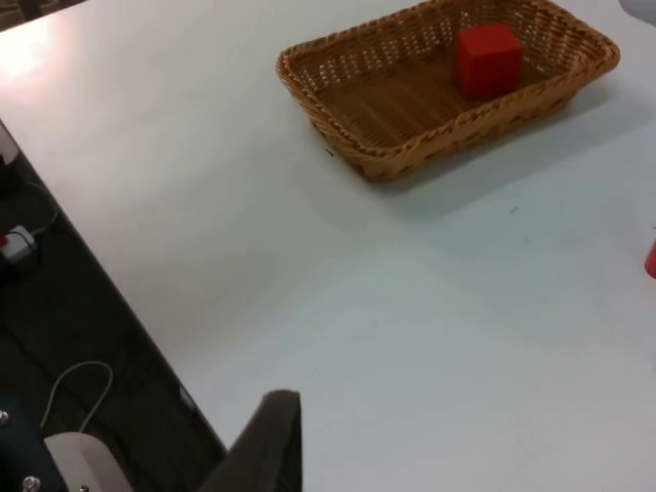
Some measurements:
How far into the scene is the surface at (259,267), counting from the camera, in millimetres?
518
depth from camera for the basket at (318,107)
Report lengths in millimetres.
556
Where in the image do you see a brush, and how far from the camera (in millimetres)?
no brush in this image
Can you tell how far the surface at (492,375) is from the camera, in millimetres?
438
